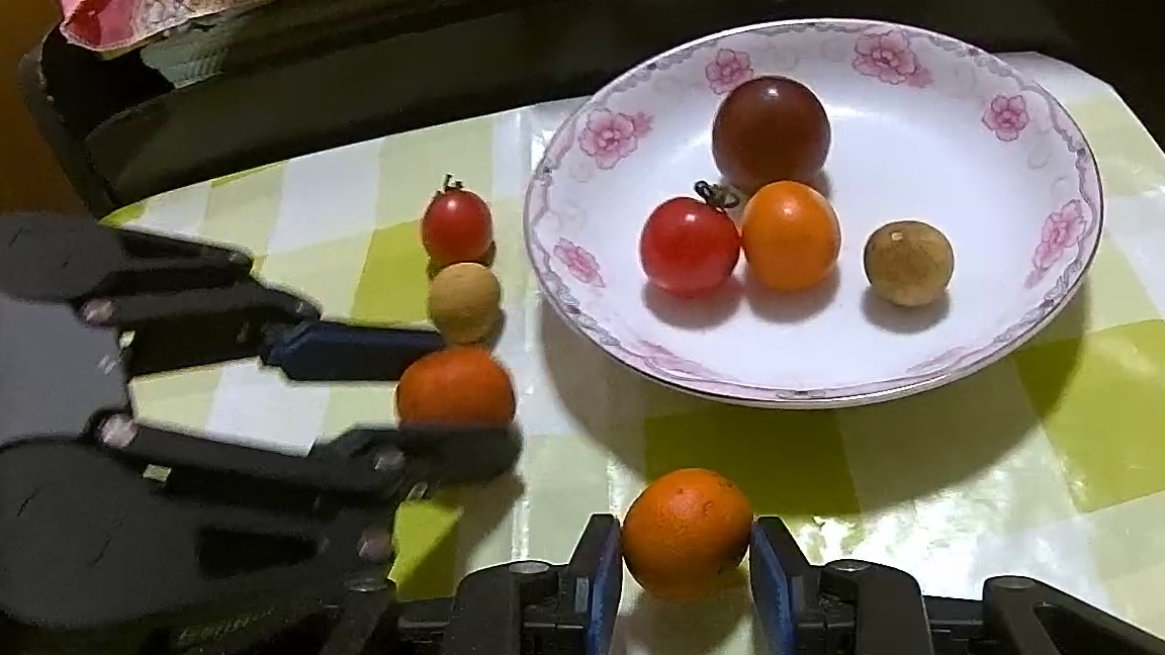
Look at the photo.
Which side of the tan longan near (463, 302), right or left in the camera view, faces away from the brown longan near (908, 264)? Answer: Left.
If this photo were mirrored horizontally, would the tan longan near (463, 302) appear to the left or right of the dark tomato near (771, 132)? Answer: Right.
To place a cup beside the orange tomato near (791, 236) on the side away from the small red tomato near (457, 225), should it go right or left of the orange tomato near (791, 236) in the image? Answer: Right.
If the orange tomato near (791, 236) were in the middle of the frame, which direction, left or right, would the camera turn to put the small red tomato near (457, 225) there instead? Answer: Left.
If I flick the brown longan near (908, 264) sideways toward whichever left-or-right border of the image is farthest, does it go right or left? Answer: Left.
Would `dist(the smaller orange fruit near (686, 532)) > dist(the small red tomato near (457, 225))` evaluate to true, with dist measured from the camera? Answer: No.
